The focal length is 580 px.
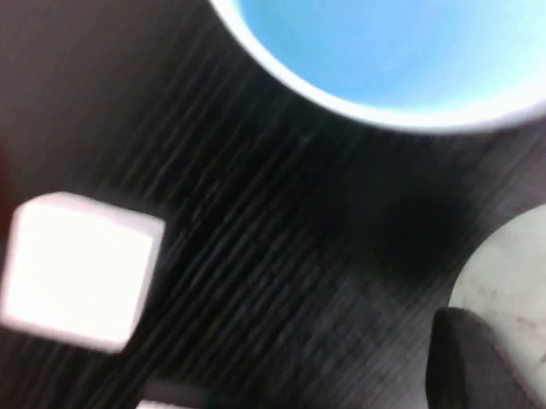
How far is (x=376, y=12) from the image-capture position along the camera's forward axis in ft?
0.521

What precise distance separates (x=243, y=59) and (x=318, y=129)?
31 mm

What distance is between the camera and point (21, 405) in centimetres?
18.2

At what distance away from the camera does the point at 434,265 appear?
7.25 inches

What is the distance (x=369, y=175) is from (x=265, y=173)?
0.032 metres

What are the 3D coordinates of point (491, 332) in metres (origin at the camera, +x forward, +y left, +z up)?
(0.103, -0.038, -0.023)

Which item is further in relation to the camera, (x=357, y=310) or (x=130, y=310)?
(x=357, y=310)

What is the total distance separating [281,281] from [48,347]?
75mm

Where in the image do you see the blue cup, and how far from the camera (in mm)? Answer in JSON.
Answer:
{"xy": [387, 38], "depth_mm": 159}

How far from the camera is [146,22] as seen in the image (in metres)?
0.170

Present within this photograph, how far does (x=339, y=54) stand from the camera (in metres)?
0.159

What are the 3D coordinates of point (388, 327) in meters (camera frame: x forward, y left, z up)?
(0.187, -0.037, -0.040)

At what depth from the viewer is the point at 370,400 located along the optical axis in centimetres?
18.9

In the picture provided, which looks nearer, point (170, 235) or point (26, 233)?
point (26, 233)

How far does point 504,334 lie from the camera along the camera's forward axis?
0.104m

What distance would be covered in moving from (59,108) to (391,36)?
0.098 metres

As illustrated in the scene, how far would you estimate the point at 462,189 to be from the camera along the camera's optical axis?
0.181m
